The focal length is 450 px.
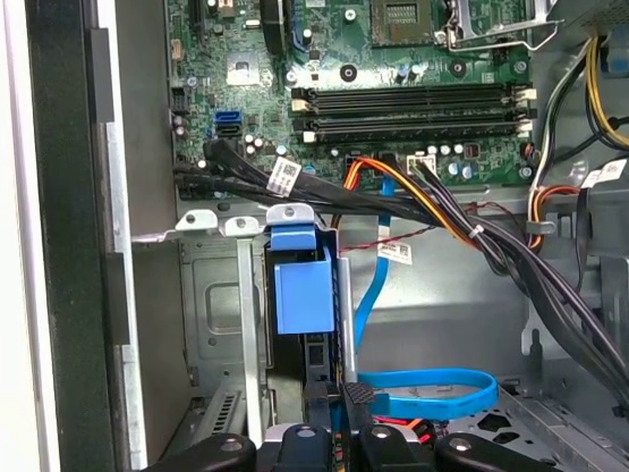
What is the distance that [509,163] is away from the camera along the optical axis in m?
0.313

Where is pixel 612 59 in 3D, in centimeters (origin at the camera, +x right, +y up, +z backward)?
(21.4, 12.7, -32.1)

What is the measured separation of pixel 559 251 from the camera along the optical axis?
0.908ft

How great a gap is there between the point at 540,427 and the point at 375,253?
147 mm

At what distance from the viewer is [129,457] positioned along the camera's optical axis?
0.513 ft

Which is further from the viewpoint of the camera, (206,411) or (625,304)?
(206,411)

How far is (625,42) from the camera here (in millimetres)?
316

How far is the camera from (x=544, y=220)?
295mm

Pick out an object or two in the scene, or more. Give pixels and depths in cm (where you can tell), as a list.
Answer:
- motherboard [400, 55]: 30.6 cm
- metal drive cage [213, 315]: 31.7 cm
- disk [317, 355]: 17.3 cm
- flat blue data cable [423, 389]

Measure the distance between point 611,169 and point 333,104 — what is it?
0.541ft

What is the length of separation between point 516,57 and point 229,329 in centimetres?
27.5

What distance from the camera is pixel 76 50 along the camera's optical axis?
0.474 feet

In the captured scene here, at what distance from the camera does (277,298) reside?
6.55 inches

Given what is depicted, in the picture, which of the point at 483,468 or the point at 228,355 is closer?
the point at 483,468

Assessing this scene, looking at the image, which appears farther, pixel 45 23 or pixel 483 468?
pixel 45 23

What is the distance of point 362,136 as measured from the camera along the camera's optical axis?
11.56 inches

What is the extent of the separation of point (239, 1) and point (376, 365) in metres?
0.272

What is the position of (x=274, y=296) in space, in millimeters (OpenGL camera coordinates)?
(-15, -23, -168)
